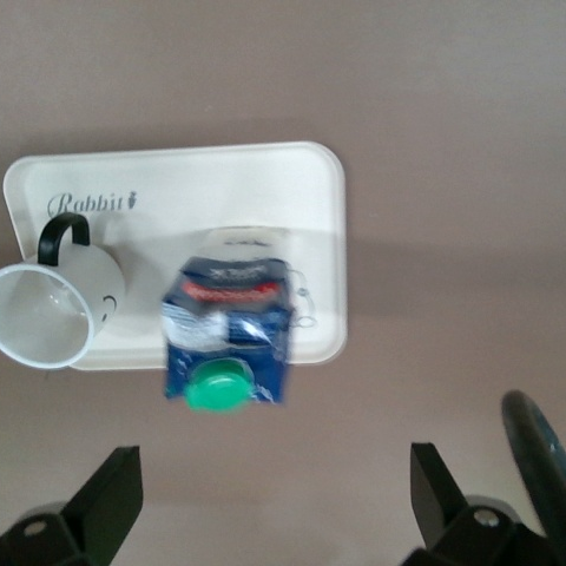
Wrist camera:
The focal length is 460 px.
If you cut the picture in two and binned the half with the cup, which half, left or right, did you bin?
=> left
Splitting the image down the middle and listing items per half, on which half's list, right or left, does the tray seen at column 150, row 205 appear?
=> left
